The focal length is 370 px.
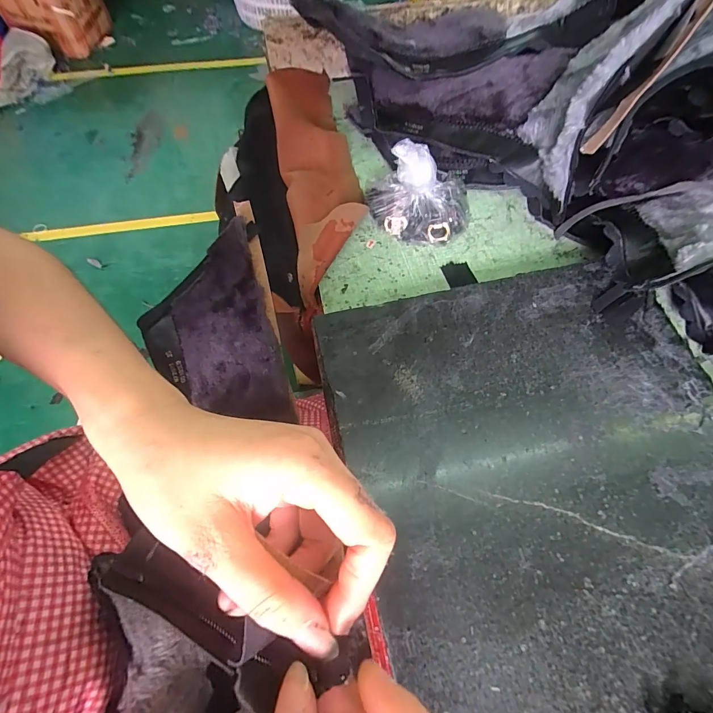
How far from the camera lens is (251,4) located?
1.86 metres

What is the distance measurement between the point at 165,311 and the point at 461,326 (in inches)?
10.69

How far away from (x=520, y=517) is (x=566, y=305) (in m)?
0.18

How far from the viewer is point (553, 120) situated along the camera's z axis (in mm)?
359

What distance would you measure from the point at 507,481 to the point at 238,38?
8.322 feet

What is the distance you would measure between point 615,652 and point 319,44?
0.65 meters

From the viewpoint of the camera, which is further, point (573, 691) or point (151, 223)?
point (151, 223)

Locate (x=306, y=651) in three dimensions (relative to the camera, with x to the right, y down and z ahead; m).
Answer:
(-0.018, 0.108, 0.136)

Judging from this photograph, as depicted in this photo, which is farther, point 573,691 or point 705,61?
point 705,61

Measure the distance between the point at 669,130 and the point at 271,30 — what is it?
0.45 meters

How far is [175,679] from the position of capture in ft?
0.84

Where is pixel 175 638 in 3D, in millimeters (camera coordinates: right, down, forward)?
(-127, 198, 259)

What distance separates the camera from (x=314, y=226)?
36.5 centimetres

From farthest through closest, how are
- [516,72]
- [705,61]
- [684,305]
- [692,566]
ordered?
[516,72] > [684,305] > [705,61] > [692,566]

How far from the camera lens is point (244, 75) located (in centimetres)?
174.4

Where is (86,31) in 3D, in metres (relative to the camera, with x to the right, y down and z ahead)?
(-1.236, -1.486, 1.691)

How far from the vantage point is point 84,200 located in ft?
4.92

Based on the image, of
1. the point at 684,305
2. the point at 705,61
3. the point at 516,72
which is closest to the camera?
the point at 705,61

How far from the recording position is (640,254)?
1.037 feet

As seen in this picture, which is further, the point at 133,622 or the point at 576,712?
the point at 133,622

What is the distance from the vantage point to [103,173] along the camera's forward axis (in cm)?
147.7

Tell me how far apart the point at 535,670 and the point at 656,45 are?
42.3cm

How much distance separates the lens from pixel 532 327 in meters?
0.31
